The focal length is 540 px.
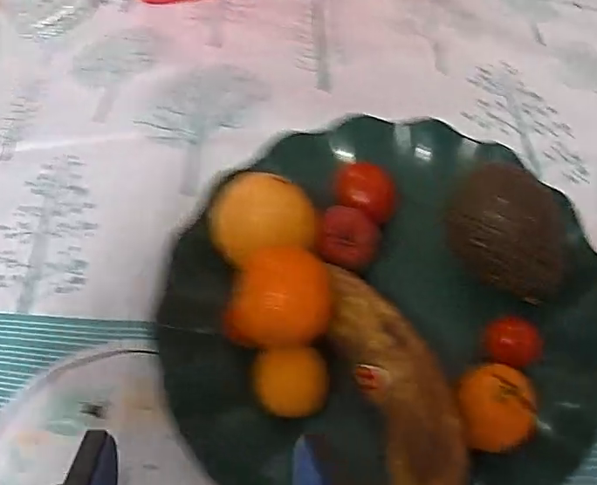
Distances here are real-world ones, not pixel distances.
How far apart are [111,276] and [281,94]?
0.177 m

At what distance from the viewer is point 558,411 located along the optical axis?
0.742 ft

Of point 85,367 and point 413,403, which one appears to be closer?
point 413,403

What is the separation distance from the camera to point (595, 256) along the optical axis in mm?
259

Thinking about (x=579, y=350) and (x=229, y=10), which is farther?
(x=229, y=10)

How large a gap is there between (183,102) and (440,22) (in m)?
0.222

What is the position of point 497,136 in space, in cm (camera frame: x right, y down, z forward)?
(13.6, -7.3, 34.0)

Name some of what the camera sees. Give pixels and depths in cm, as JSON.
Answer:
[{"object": "brown banana", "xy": [413, 395], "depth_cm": 21.3}, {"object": "dark green scalloped plate", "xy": [579, 447], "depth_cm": 20.9}, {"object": "avocado", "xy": [506, 234], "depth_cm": 24.2}]

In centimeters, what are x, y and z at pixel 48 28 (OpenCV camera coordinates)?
(-24.2, -22.6, 46.8)

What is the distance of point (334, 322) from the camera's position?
0.243 meters

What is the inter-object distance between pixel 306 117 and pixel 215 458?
0.234m

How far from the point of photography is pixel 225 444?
23.2cm

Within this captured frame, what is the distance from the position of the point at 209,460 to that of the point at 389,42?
1.090ft

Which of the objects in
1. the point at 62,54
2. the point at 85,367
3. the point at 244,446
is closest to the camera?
the point at 244,446

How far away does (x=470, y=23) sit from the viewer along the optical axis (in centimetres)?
40.7

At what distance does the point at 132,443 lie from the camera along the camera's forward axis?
0.835 ft

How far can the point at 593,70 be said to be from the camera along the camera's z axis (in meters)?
0.372

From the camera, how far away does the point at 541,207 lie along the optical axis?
24.3cm
